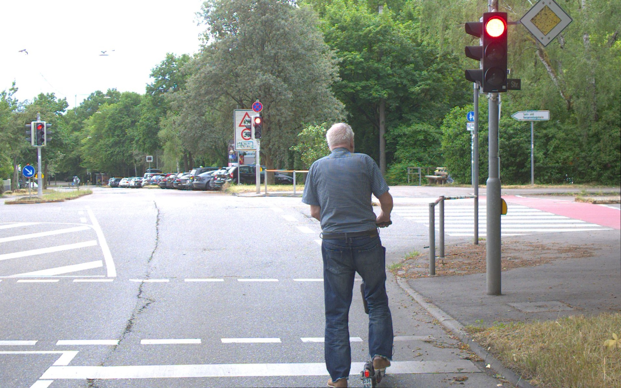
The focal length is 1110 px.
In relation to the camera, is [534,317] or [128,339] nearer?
[128,339]

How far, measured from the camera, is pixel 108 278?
14605 millimetres

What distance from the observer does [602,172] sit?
43.1 m

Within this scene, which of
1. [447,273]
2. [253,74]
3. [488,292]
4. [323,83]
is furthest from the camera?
[253,74]

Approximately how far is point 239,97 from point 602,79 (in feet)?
65.6

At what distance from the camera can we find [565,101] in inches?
1726

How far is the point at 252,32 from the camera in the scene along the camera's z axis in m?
51.1

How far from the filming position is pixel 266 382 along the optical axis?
7.98 meters

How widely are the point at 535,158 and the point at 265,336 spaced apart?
3532cm

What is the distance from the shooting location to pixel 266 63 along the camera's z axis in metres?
50.8

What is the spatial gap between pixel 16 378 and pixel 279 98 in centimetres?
4402

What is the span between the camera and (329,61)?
5458cm

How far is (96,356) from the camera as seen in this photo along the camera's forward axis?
8.93 m

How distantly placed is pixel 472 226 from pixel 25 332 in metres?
15.6

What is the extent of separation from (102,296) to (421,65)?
4919 centimetres

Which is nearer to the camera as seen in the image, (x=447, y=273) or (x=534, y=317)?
(x=534, y=317)

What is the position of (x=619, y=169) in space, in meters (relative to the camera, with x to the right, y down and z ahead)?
(12.07, -0.80, 42.92)

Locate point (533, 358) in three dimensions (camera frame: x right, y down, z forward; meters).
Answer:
(1.61, 1.20, 7.94)

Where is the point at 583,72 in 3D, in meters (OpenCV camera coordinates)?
(10.51, -4.48, 42.38)

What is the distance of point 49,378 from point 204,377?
1.11 m

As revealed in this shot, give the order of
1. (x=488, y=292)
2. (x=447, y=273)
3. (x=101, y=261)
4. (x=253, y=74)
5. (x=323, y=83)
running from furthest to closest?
1. (x=253, y=74)
2. (x=323, y=83)
3. (x=101, y=261)
4. (x=447, y=273)
5. (x=488, y=292)

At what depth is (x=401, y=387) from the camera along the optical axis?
7666 mm

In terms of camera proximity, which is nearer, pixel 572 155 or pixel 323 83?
pixel 572 155
